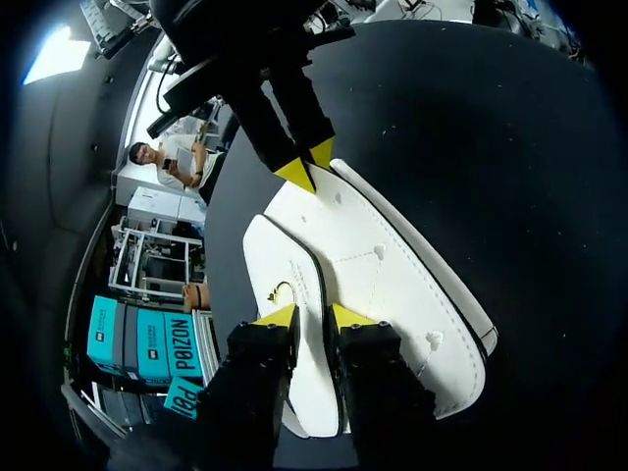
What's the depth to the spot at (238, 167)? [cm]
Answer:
Close to 45.4 cm.
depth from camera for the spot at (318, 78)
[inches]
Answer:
That's 9.7 in.
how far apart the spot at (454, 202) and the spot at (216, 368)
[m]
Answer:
My estimate is 0.986 m.
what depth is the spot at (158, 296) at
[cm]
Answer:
Its depth is about 218.7 cm.
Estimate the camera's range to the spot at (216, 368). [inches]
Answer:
Roughly 27.2 in.
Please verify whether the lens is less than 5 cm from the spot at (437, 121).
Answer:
no
